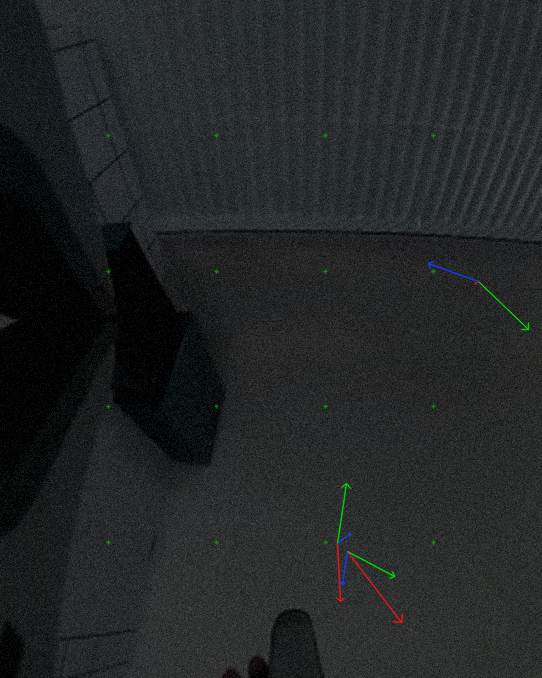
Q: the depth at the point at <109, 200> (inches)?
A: Roughly 14.3 inches
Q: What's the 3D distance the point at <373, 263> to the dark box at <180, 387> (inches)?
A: Roughly 13.2 inches
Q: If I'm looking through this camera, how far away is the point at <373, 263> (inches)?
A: Roughly 20.0 inches
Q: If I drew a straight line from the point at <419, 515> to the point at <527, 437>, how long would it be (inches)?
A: Roughly 10.8 inches
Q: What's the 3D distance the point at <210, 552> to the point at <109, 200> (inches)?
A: Roughly 20.8 inches
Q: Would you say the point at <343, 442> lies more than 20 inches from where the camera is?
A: Yes
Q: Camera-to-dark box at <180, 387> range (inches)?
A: Roughly 17.7 inches
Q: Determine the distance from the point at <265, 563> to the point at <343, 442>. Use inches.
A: Roughly 9.5 inches
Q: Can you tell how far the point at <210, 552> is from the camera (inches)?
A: Roughly 20.1 inches
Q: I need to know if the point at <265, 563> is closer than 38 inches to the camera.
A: Yes
